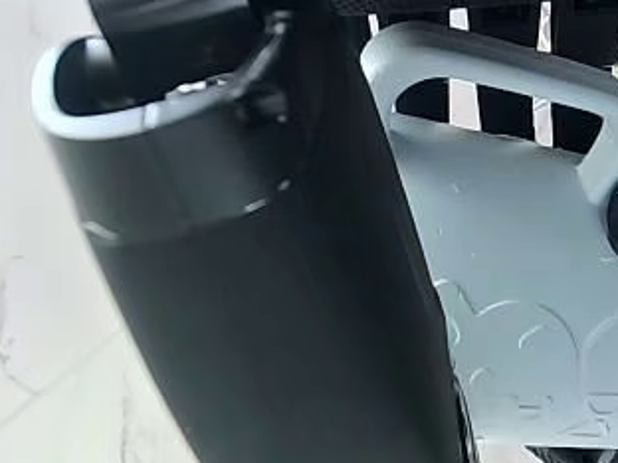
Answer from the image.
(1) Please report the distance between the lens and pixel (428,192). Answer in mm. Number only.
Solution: 106
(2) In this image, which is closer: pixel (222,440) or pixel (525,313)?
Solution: pixel (222,440)
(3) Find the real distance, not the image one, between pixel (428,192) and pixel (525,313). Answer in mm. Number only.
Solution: 30
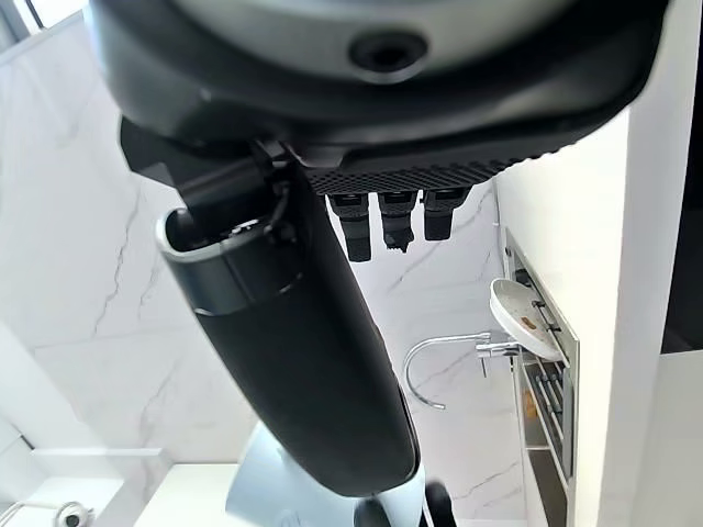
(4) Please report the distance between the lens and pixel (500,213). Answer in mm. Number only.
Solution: 592
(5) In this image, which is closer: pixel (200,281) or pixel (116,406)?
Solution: pixel (200,281)
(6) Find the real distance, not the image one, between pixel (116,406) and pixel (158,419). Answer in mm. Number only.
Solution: 143
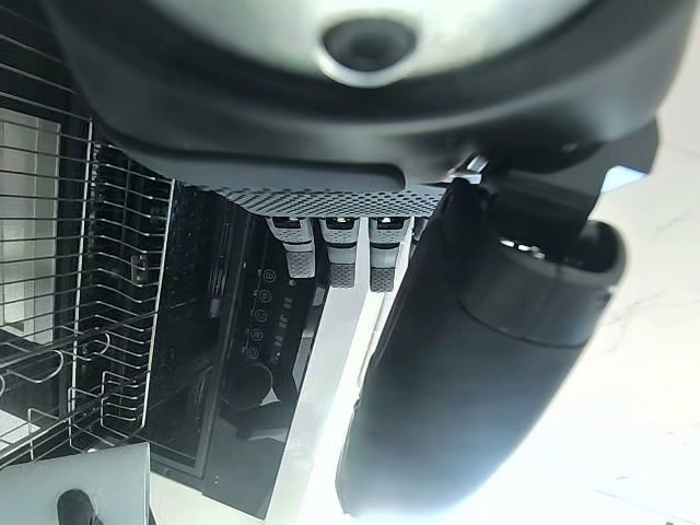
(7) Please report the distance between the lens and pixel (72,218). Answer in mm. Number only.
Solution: 390
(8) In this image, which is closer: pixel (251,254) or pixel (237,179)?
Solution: pixel (237,179)
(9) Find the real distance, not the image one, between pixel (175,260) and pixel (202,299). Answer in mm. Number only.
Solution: 54
